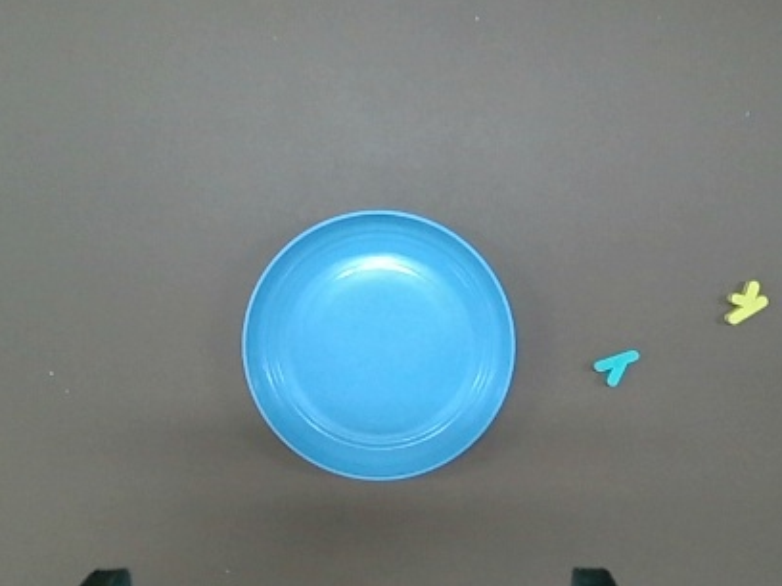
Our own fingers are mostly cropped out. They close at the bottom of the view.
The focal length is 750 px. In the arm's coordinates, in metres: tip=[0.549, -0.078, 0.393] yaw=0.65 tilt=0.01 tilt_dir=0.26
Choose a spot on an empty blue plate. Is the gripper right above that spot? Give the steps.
Empty blue plate: at (378, 343)
Spot straight below the gripper: (384, 339)
Gap right in the image ≈ -0.004 m
Gap up in the image ≈ -0.004 m
Image right, in the arm's axes = (cos(yaw), sin(yaw)) = (cos(0.65), sin(0.65)) = (0.796, 0.605)
Image up, in the arm's axes = (-sin(yaw), cos(yaw)) = (-0.605, 0.796)
Move = gap right × image right + gap up × image up = -0.004 × (0.796, 0.605) + (-0.004) × (-0.605, 0.796) = (-0.001, -0.006) m
Target = tip + move = (0.549, -0.078) + (-0.001, -0.006) = (0.548, -0.084) m
Length of the move = √((-0.001)² + (-0.006)²) = 0.006 m
Lined up (within 0.02 m)? 0.006 < 0.02, so yes
